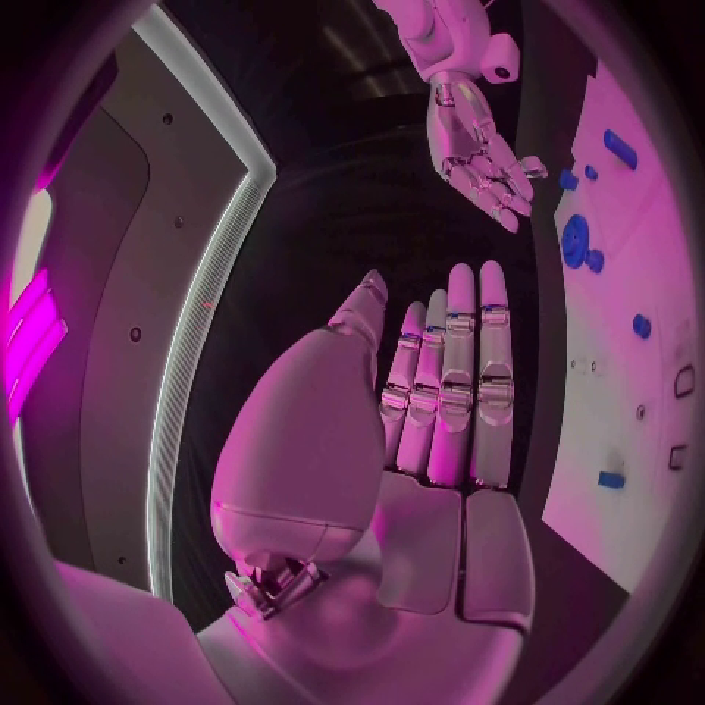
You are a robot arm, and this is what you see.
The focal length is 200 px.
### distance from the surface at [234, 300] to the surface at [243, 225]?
51.5 cm

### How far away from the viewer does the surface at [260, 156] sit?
118.5 cm

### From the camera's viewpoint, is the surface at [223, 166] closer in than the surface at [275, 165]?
Yes

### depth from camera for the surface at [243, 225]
122.2 cm

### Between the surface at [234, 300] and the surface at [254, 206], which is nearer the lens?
The surface at [234, 300]

